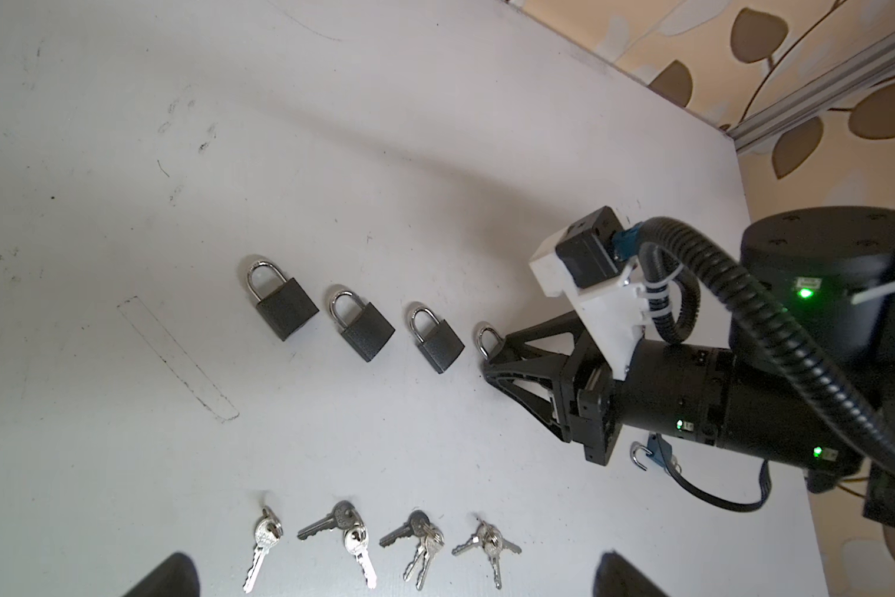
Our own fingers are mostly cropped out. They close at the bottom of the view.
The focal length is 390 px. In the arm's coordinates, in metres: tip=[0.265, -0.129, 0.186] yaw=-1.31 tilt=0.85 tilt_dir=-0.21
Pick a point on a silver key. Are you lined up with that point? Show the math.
Silver key: at (267, 534)
Spot straight below the gripper: (263, 512)
Gap right in the image ≈ 0.003 m
Gap up in the image ≈ -0.012 m
Image right, in the arm's axes = (cos(yaw), sin(yaw)) = (cos(-1.31), sin(-1.31)) = (0.258, -0.966)
Image up, in the arm's axes = (-sin(yaw), cos(yaw)) = (0.966, 0.258)
Move = gap right × image right + gap up × image up = 0.003 × (0.258, -0.966) + (-0.012) × (0.966, 0.258) = (-0.011, -0.006) m
Target = tip + move = (0.265, -0.129) + (-0.011, -0.006) = (0.254, -0.135) m
Length of the move = √((-0.011)² + (-0.006)²) = 0.013 m
Lined up (within 0.02 m)? 0.013 < 0.02, so yes
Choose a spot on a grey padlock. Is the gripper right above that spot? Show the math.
Grey padlock: at (440, 345)
Spot straight below the gripper: (263, 512)
Gap right in the image ≈ 0.122 m
Gap up in the image ≈ 0.111 m
Image right, in the arm's axes = (cos(yaw), sin(yaw)) = (cos(-1.31), sin(-1.31)) = (0.258, -0.966)
Image up, in the arm's axes = (-sin(yaw), cos(yaw)) = (0.966, 0.258)
Move = gap right × image right + gap up × image up = 0.122 × (0.258, -0.966) + 0.111 × (0.966, 0.258) = (0.139, -0.089) m
Target = tip + move = (0.265, -0.129) + (0.139, -0.089) = (0.404, -0.218) m
Length of the move = √(0.139² + (-0.089)²) = 0.165 m
Lined up (within 0.02 m)? 0.165 ≥ 0.02, so no
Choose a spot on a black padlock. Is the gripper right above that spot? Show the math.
Black padlock: at (287, 309)
Spot straight below the gripper: (263, 512)
Gap right in the image ≈ 0.002 m
Gap up in the image ≈ 0.121 m
Image right, in the arm's axes = (cos(yaw), sin(yaw)) = (cos(-1.31), sin(-1.31)) = (0.258, -0.966)
Image up, in the arm's axes = (-sin(yaw), cos(yaw)) = (0.966, 0.258)
Move = gap right × image right + gap up × image up = 0.002 × (0.258, -0.966) + 0.121 × (0.966, 0.258) = (0.117, 0.029) m
Target = tip + move = (0.265, -0.129) + (0.117, 0.029) = (0.382, -0.100) m
Length of the move = √(0.117² + 0.029²) = 0.121 m
Lined up (within 0.02 m)? 0.121 ≥ 0.02, so no
